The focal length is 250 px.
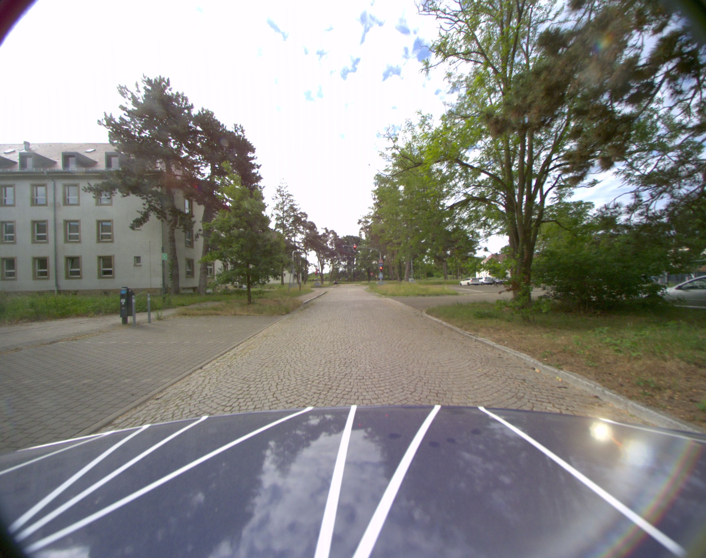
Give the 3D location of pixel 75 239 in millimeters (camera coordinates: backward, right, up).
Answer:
(-24842, -27940, 4265)

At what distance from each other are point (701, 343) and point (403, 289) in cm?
2051

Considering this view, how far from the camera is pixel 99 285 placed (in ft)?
77.8

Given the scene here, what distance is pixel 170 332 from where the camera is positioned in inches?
338

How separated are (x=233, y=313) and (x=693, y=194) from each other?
15582 millimetres

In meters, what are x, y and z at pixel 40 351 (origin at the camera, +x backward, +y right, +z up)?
(-6.26, -7.92, -1.76)

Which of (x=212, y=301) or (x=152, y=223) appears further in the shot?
(x=152, y=223)

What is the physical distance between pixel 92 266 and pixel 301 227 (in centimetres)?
4386

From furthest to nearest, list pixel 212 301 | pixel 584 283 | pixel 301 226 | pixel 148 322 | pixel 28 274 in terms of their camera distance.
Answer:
pixel 301 226 → pixel 28 274 → pixel 212 301 → pixel 148 322 → pixel 584 283

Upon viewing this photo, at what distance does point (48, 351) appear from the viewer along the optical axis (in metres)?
6.30

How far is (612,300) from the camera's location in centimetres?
778

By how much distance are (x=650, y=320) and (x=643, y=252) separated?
6.54ft

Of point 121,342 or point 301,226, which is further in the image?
point 301,226

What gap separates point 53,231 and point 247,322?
2810 centimetres

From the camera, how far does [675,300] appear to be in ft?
26.5

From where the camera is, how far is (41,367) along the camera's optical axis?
5186mm

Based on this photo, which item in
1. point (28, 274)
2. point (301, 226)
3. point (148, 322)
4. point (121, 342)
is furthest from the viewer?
point (301, 226)

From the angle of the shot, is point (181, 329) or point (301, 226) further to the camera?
point (301, 226)

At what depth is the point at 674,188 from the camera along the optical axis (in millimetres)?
5973

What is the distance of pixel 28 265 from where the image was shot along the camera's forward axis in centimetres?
2356

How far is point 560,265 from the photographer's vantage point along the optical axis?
27.1 feet

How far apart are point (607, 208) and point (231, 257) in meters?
16.6

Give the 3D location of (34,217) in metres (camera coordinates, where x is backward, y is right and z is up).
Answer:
(-23.50, -30.33, 6.07)
